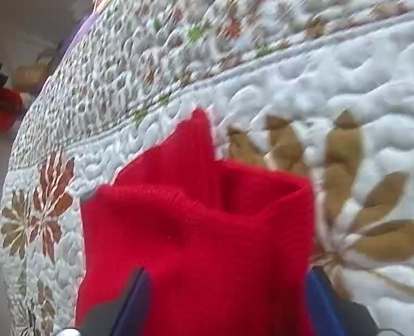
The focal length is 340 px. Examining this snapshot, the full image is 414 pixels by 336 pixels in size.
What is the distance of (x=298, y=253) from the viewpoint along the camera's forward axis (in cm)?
12.0

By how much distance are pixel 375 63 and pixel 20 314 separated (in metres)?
0.684

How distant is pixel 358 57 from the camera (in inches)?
4.97

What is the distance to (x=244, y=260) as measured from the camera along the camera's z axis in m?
0.120

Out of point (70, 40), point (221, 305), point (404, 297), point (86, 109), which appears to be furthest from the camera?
point (70, 40)

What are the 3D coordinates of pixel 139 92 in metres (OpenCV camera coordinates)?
(-0.061, -0.069, 0.295)

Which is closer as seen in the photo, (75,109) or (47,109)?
(75,109)

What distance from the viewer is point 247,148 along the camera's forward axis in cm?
16.7

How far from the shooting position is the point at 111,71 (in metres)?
0.343

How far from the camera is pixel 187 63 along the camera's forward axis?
0.765ft

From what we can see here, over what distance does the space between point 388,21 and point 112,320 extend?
0.148 m

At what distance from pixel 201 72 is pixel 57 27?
8.608ft

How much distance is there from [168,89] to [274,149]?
0.126 metres

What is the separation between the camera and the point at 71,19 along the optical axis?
2.153 meters

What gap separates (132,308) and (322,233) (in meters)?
0.077

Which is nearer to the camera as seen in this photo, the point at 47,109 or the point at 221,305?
the point at 221,305

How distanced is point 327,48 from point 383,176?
6.6 centimetres

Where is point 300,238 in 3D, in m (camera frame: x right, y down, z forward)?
(0.035, 0.026, 0.121)

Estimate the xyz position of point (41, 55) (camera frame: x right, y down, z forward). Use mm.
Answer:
(-1341, -922, 2377)

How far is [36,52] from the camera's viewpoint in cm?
238.1

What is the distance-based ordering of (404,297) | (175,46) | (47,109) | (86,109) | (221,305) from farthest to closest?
1. (47,109)
2. (86,109)
3. (175,46)
4. (221,305)
5. (404,297)

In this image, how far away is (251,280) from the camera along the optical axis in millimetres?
118
